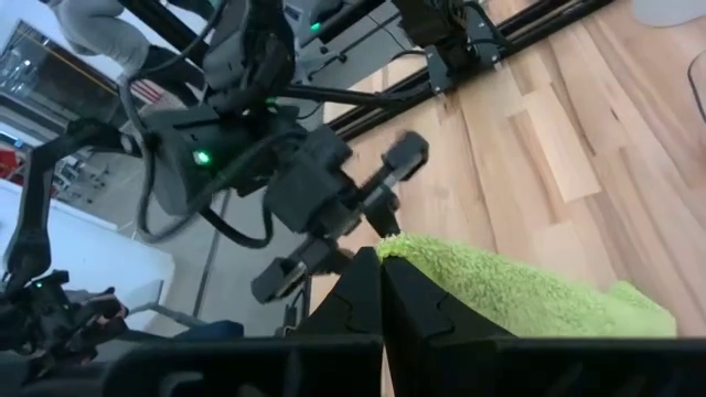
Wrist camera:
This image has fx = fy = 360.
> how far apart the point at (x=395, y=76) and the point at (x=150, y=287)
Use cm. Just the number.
123.2
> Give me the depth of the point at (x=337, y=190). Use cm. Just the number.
23.6
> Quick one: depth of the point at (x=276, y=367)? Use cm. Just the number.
3.5
